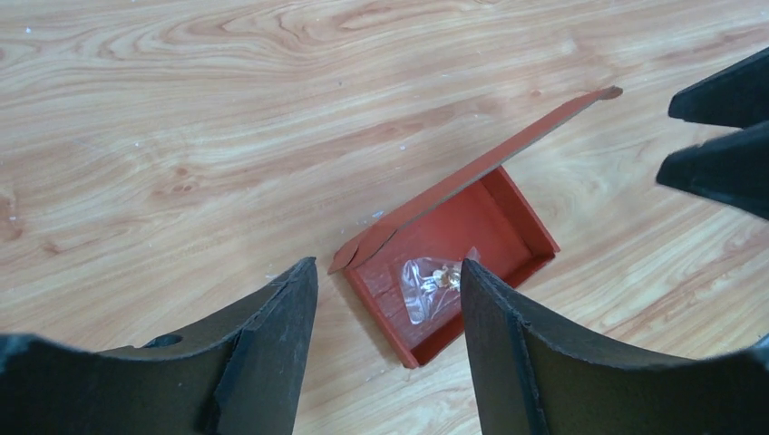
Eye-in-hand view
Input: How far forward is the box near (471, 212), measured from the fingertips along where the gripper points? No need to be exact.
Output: About 10 centimeters.
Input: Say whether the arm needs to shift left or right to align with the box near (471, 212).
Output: Right!
